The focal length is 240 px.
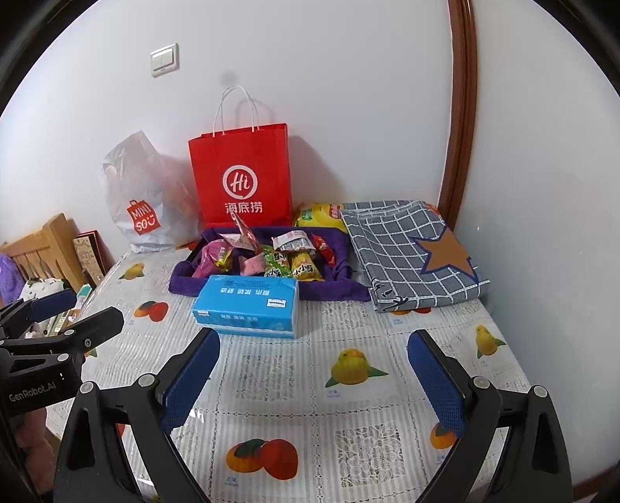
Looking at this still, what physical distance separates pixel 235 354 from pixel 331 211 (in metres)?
0.433

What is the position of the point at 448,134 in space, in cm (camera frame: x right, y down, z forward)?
(39.8, -34.8, 55.8)

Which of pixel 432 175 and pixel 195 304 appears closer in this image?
pixel 195 304

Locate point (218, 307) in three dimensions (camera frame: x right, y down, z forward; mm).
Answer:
(-135, 81, 327)

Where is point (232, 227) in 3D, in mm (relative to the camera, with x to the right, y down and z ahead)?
(-197, -61, 585)

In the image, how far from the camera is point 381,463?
0.184 metres

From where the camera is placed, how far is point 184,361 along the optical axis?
7.7 cm

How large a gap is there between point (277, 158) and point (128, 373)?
50.4cm

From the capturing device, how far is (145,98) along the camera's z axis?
0.462 m

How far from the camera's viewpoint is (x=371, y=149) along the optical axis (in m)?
0.596

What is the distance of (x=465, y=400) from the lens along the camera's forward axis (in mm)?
55

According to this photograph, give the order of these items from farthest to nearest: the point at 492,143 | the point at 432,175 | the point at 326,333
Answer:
the point at 432,175, the point at 492,143, the point at 326,333

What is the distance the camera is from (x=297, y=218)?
60.4 centimetres

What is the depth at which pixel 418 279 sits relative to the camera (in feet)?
1.398

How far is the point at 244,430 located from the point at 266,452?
0.129ft

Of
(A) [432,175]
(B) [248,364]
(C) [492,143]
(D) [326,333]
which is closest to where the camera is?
(B) [248,364]

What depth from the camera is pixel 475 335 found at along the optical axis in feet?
1.056

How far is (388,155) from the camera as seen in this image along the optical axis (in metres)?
0.605

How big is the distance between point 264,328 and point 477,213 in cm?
60.4

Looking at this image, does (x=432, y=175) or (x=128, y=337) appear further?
(x=432, y=175)

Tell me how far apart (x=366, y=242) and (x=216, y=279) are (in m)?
0.295

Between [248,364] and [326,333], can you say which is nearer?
[248,364]

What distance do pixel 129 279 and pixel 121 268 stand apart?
7.4cm
